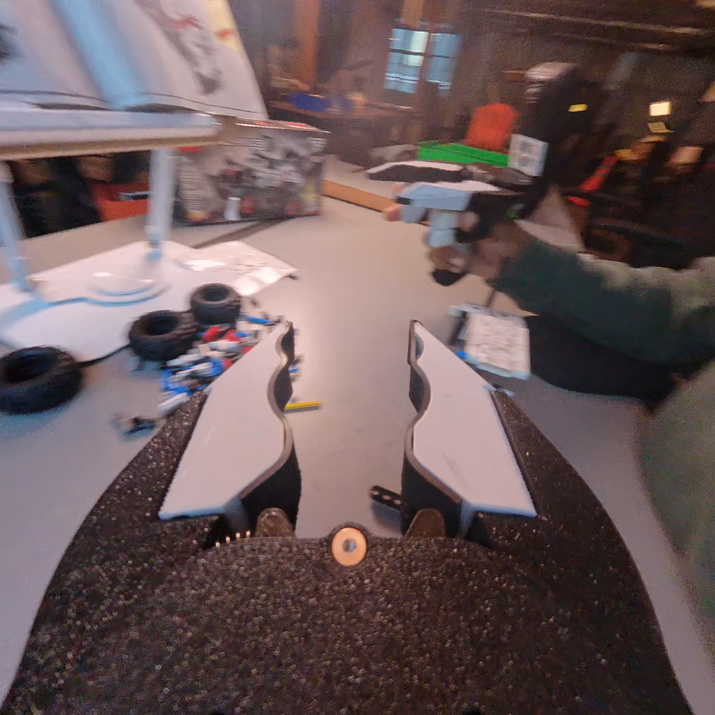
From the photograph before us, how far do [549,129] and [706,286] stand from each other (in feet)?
0.768

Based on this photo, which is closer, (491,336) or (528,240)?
(491,336)

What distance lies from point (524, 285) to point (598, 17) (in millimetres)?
6572

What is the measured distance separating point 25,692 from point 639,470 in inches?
14.43

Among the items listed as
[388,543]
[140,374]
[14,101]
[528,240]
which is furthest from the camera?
[528,240]

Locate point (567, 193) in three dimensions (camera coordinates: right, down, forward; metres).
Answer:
(0.873, -0.683, 1.249)

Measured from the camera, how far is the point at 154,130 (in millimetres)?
251

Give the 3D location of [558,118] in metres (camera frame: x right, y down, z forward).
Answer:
(0.176, -0.209, 0.263)

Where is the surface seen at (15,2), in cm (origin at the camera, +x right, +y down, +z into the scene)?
(-20.5, -21.3, 18.0)

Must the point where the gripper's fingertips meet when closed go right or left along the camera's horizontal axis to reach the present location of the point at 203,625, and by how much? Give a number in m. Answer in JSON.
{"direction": "left", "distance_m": 0.022}

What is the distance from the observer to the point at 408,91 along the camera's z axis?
437.3cm

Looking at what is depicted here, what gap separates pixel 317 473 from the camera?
0.215 metres

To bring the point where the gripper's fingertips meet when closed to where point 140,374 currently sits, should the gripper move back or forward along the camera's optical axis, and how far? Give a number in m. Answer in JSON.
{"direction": "forward", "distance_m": 0.103}

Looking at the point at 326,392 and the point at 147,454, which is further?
the point at 326,392

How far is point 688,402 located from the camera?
0.832ft

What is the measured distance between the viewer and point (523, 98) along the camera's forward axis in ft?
0.902

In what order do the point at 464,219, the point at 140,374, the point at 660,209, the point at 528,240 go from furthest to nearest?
the point at 660,209
the point at 528,240
the point at 464,219
the point at 140,374

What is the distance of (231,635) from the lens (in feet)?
0.138

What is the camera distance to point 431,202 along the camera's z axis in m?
0.257

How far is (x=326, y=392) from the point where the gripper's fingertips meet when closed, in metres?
0.132

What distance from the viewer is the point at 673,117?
4.070m

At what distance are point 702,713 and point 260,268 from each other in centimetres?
50.6

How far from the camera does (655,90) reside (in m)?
4.129

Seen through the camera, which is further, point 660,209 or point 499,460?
point 660,209

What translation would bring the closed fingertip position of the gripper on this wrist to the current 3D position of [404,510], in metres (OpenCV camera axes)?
(0.030, 0.112, 0.039)

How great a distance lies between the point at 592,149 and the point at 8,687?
16.545 feet

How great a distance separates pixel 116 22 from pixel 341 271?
30.3 centimetres
